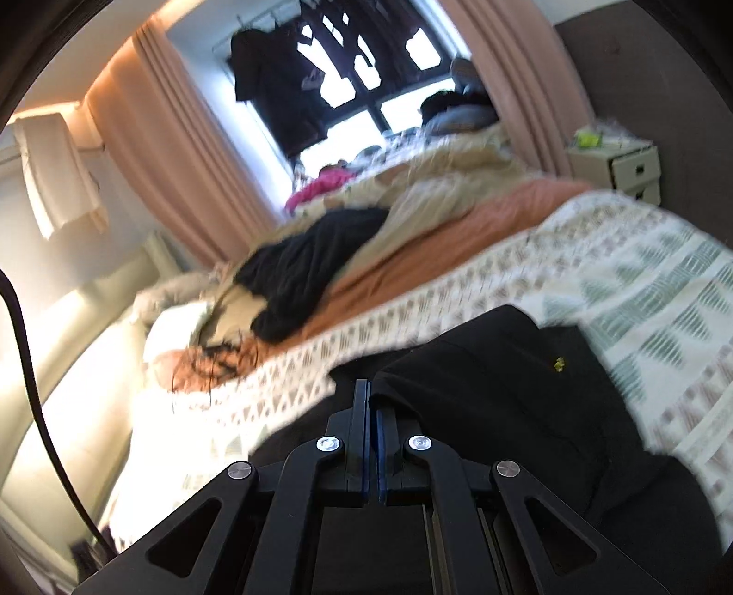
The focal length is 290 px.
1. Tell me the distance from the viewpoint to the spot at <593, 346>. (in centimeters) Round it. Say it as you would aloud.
twenty-nine centimetres
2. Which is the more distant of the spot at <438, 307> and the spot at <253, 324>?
the spot at <253, 324>
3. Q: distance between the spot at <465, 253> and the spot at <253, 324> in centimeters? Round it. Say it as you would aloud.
sixty centimetres
